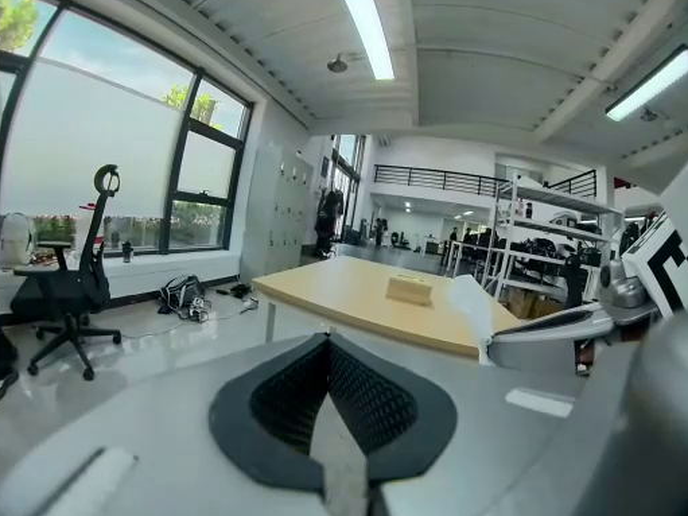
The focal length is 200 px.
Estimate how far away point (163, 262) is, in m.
1.651
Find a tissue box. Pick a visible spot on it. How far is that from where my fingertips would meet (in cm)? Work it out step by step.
Where the fingertips would meet: at (341, 330), depth ≈ 11.0 cm
Tissue box: at (408, 287), depth ≈ 70.0 cm
Ahead = object depth − fingertip depth = 70.0 − 11.0 = 59.0 cm
Right of the fingertips ≈ 28.8 cm
Down from the fingertips ≈ 13.3 cm
Straight-line distance = √(ahead² + right² + down²) = √(59.0² + 28.8² + 13.3²) = 67.0 cm
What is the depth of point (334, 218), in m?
3.660
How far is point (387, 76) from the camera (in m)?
1.600
